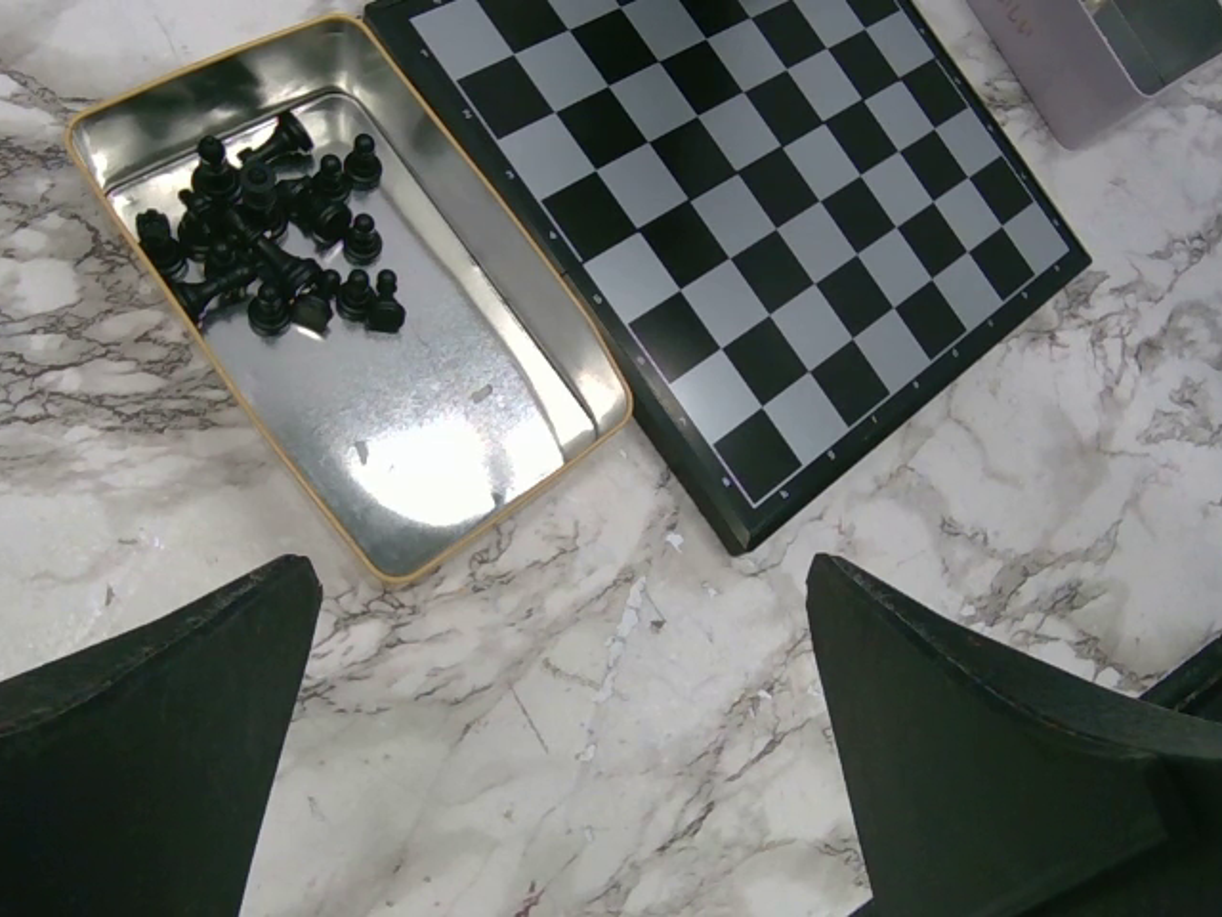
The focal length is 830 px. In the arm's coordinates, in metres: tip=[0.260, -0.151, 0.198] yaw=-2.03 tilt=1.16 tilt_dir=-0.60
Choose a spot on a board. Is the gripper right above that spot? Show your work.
Board: at (745, 157)
Spot straight below the gripper: (432, 640)
Error right in the picture ≈ 0.134 m
Error up in the picture ≈ 0.226 m
Picture right, in the arm's axes = (cos(yaw), sin(yaw)) = (cos(-2.03), sin(-2.03)) = (-0.443, -0.896)
Picture up, in the arm's axes = (-sin(yaw), cos(yaw)) = (0.896, -0.443)
Move = error right × picture right + error up × picture up = 0.134 × (-0.443, -0.896) + 0.226 × (0.896, -0.443) = (0.143, -0.220) m
Goal = tip + move = (0.260, -0.151) + (0.143, -0.220) = (0.403, -0.371) m
Distance to move = √(0.143² + (-0.220)²) = 0.262 m
Lined up (within 0.02 m)? 0.262 ≥ 0.02, so no
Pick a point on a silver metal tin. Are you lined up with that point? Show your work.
Silver metal tin: at (426, 421)
Spot straight below the gripper: (432, 640)
Error right in the picture ≈ -0.007 m
Error up in the picture ≈ 0.087 m
Picture right, in the arm's axes = (cos(yaw), sin(yaw)) = (cos(-2.03), sin(-2.03)) = (-0.443, -0.896)
Picture up, in the arm's axes = (-sin(yaw), cos(yaw)) = (0.896, -0.443)
Move = error right × picture right + error up × picture up = -0.007 × (-0.443, -0.896) + 0.087 × (0.896, -0.443) = (0.081, -0.032) m
Goal = tip + move = (0.260, -0.151) + (0.081, -0.032) = (0.341, -0.183) m
Distance to move = √(0.081² + (-0.032)²) = 0.087 m
Lined up (within 0.02 m)? 0.087 ≥ 0.02, so no
